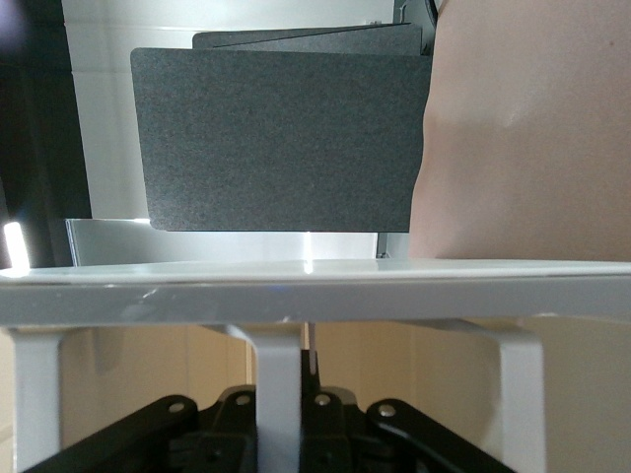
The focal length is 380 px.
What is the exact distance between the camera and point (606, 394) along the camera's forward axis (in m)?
0.160

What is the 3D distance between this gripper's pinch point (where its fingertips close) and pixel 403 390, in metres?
0.095

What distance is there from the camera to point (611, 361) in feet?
0.515

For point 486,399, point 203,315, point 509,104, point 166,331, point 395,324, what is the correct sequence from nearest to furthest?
point 203,315, point 486,399, point 166,331, point 395,324, point 509,104

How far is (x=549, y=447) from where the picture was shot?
0.186 meters

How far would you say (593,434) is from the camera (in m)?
0.167

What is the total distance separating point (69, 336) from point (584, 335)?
0.196 meters

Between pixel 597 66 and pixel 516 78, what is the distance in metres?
0.082

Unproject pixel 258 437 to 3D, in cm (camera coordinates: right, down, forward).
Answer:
(-1.5, 5.0, 9.7)

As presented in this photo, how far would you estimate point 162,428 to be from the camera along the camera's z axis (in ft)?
0.333

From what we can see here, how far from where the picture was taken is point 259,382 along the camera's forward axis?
9.8 cm

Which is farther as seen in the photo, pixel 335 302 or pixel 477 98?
pixel 477 98

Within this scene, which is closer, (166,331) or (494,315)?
(494,315)

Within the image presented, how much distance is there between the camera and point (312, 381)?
13.0 centimetres

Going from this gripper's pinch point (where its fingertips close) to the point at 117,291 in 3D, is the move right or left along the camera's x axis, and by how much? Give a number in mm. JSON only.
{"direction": "left", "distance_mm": 40}

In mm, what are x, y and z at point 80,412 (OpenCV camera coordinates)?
(-69, 49, 109)

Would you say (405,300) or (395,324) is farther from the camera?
(395,324)

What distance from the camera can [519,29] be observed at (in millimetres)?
272

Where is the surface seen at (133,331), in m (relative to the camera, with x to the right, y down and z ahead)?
(-0.068, 0.033, 0.139)

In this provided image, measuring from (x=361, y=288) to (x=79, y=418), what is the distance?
0.292ft

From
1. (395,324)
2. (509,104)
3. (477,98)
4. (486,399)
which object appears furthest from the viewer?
(477,98)

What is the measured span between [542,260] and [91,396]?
22.7cm

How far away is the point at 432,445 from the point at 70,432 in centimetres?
9.8

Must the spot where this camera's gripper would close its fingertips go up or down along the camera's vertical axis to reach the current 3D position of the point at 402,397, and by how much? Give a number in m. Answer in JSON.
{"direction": "down", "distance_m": 0.033}

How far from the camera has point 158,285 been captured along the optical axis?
9.5 centimetres

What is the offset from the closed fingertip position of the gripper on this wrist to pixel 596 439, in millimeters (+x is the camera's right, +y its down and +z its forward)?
(132, 25, 2)

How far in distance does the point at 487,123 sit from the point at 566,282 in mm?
254
